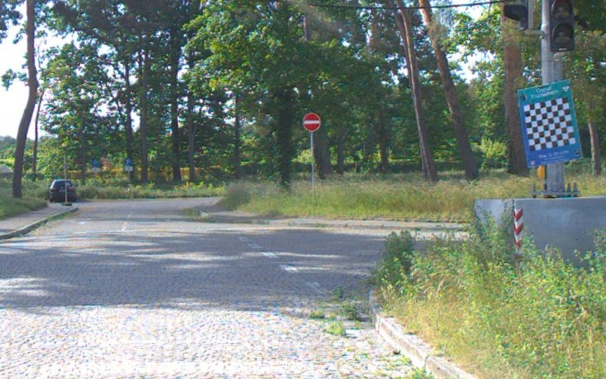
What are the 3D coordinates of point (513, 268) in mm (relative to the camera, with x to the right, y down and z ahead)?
(1862, 673, 10384)

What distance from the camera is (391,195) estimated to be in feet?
117

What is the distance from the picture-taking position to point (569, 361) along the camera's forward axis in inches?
309

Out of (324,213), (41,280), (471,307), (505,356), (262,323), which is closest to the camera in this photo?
(505,356)

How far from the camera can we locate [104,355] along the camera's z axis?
32.0ft

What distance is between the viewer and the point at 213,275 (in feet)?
56.1

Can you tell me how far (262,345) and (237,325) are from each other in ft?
3.82

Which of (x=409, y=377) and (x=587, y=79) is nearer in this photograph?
(x=409, y=377)

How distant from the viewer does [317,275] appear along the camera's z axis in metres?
16.9

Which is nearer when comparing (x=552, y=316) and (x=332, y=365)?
(x=552, y=316)

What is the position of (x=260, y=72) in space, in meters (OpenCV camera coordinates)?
(-1.58, -4.15, 42.00)

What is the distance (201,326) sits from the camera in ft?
37.9

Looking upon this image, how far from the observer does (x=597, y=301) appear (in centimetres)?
880

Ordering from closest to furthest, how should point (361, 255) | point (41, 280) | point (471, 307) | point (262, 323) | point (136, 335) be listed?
point (471, 307) < point (136, 335) < point (262, 323) < point (41, 280) < point (361, 255)

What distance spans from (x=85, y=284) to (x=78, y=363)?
670cm

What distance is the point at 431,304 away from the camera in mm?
10658

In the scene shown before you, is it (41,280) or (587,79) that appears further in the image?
(587,79)

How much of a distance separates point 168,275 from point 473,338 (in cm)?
861

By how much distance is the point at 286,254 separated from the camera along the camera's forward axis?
21.4 m

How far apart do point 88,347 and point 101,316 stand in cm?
219

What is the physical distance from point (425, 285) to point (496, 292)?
1.67 meters

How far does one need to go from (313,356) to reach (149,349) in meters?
1.44

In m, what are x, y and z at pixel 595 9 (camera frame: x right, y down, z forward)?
(10.77, -6.35, 43.26)
